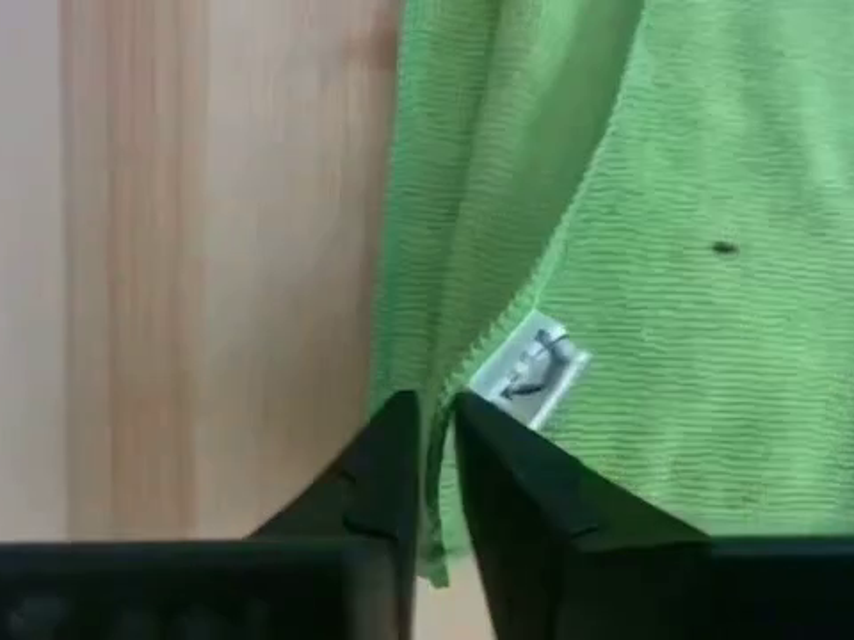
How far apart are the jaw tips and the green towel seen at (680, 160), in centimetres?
Around 9.0 cm, I'd say.
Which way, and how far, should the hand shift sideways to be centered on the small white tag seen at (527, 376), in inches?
It's 0.8 in to the right.
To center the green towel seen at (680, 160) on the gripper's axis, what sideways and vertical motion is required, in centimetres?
It's 6.0 cm to the right and 4.3 cm up.
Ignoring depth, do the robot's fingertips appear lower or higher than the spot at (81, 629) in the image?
In the image, the robot's fingertips appear higher than the spot at (81, 629).
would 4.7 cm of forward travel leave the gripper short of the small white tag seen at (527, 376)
No.
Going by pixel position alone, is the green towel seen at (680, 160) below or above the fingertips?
In the 2D image, the green towel seen at (680, 160) is above the fingertips.
